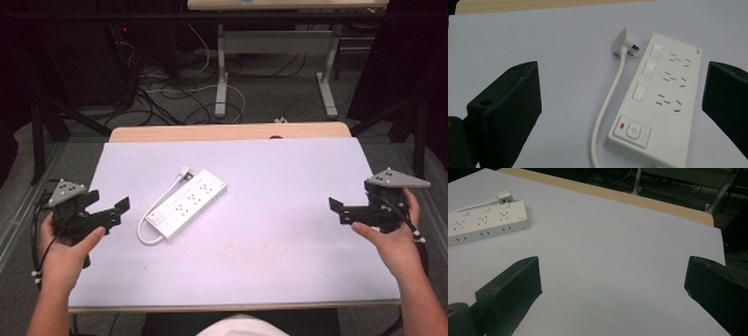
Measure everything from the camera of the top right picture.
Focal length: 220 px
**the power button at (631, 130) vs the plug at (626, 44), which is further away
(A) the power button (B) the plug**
B

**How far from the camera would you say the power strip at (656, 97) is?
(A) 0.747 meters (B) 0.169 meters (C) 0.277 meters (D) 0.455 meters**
C

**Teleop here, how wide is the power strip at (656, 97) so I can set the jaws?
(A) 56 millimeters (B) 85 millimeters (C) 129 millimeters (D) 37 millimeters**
B

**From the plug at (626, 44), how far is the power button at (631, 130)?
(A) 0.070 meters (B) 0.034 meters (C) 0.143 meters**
C

